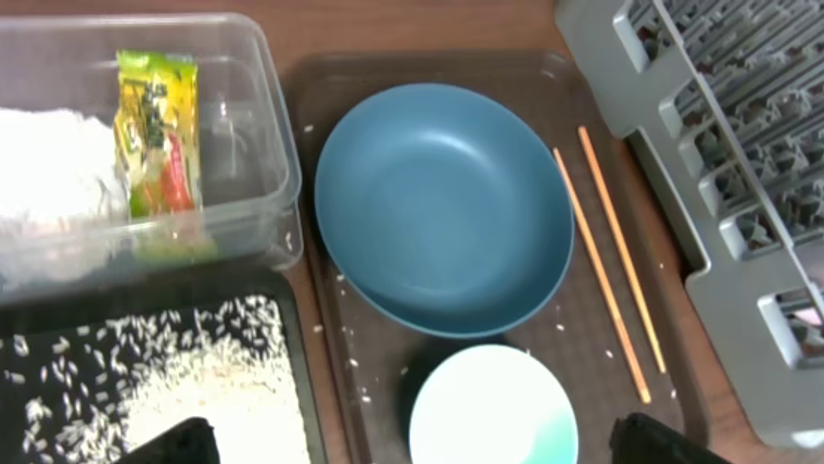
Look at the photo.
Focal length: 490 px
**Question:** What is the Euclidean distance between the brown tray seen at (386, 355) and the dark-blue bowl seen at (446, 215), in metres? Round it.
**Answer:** They're about 0.13 metres apart.

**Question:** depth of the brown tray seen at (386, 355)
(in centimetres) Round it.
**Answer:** Close to 36 centimetres.

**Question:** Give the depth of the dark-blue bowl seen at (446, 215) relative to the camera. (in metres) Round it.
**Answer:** It's roughly 0.40 metres from the lens.

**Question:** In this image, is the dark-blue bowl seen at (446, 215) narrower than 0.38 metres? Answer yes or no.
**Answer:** Yes

